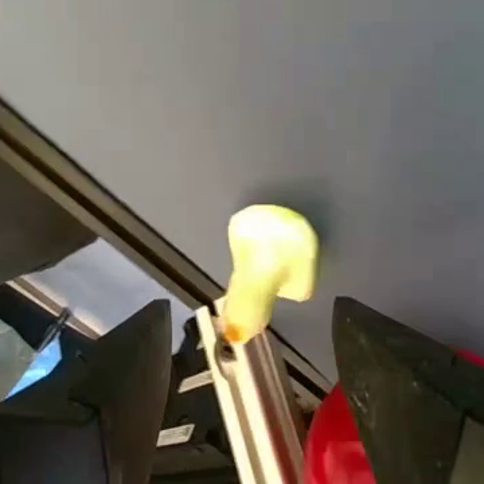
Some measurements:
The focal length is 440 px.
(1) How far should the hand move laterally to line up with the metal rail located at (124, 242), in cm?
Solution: 4 cm left.
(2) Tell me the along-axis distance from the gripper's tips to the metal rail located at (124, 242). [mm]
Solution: ~41 mm.
